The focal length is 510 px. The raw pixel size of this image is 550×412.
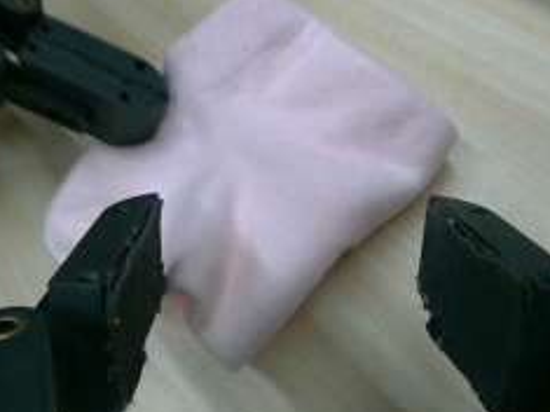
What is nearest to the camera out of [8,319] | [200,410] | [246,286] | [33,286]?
[8,319]

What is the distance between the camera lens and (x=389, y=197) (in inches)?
4.31

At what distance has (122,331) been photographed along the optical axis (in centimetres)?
6.9

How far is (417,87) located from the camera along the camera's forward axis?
0.153 m

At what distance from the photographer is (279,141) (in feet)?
0.397

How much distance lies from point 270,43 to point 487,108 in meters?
0.063

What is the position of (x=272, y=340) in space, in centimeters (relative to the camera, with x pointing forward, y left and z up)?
(13.0, 0.1, -3.4)

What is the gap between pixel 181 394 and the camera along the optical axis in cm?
13.0

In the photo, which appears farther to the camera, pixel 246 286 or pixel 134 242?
pixel 246 286

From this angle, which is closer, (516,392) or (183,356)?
(516,392)

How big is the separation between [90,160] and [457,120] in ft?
0.345

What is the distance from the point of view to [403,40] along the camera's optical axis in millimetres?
161

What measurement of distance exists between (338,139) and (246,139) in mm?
28

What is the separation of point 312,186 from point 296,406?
0.053m

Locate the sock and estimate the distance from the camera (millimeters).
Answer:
[303,141], 117 millimeters

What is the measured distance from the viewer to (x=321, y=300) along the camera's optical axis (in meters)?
0.132

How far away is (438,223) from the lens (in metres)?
0.088

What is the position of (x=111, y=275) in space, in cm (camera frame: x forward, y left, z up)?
(6.6, 2.1, -0.9)
